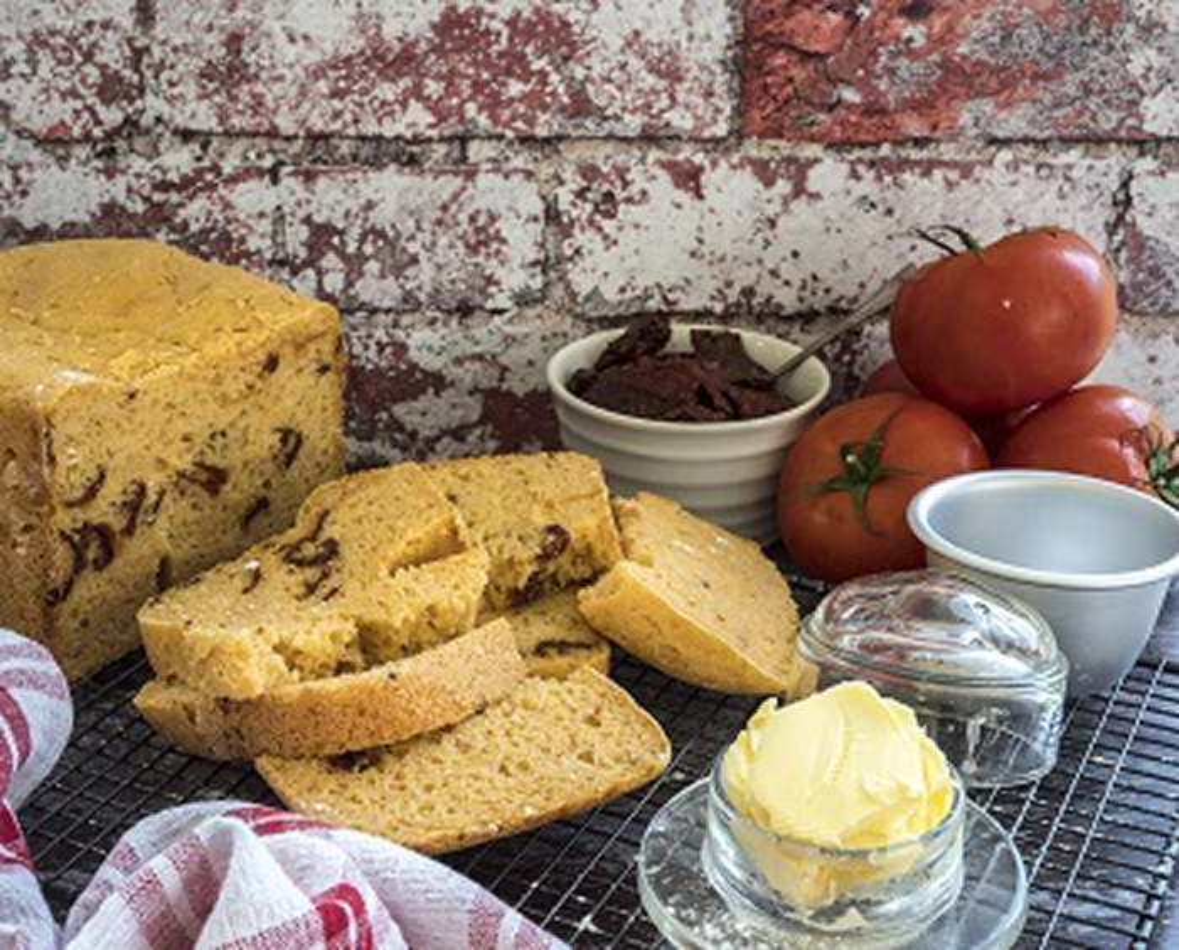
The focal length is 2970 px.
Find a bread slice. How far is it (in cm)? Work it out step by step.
Location: (487, 768)
Opposite edges: (288, 805), (662, 731)
Apparent size = sqrt((662 - 288)^2 + (805 - 731)^2) = 381 px
Actual size: about 11.1 cm
Depth = focal length * actual size / apparent size = 2970 * 11.1 / 381 = 86.5 cm
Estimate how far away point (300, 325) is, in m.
0.973
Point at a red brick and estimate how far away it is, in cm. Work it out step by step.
Location: (795, 226)
Opposite edges: (563, 251), (1114, 191)
Apparent size = sqrt((1114 - 563)^2 + (251 - 191)^2) = 554 px
Actual size: about 19.9 cm
Depth = focal length * actual size / apparent size = 2970 * 19.9 / 554 = 106.7 cm
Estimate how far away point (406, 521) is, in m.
0.948
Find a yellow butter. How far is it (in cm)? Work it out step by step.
Location: (839, 770)
Opposite edges: (725, 760), (952, 784)
Apparent size = sqrt((952 - 725)^2 + (784 - 760)^2) = 228 px
Actual size: about 6.1 cm
Depth = focal length * actual size / apparent size = 2970 * 6.1 / 228 = 79.5 cm
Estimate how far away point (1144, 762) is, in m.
0.907
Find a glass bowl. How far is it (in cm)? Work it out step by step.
Location: (832, 878)
Opposite edges: (704, 864), (960, 888)
Apparent size = sqrt((960 - 704)^2 + (888 - 864)^2) = 257 px
Actual size: about 6.8 cm
Depth = focal length * actual size / apparent size = 2970 * 6.8 / 257 = 78.6 cm
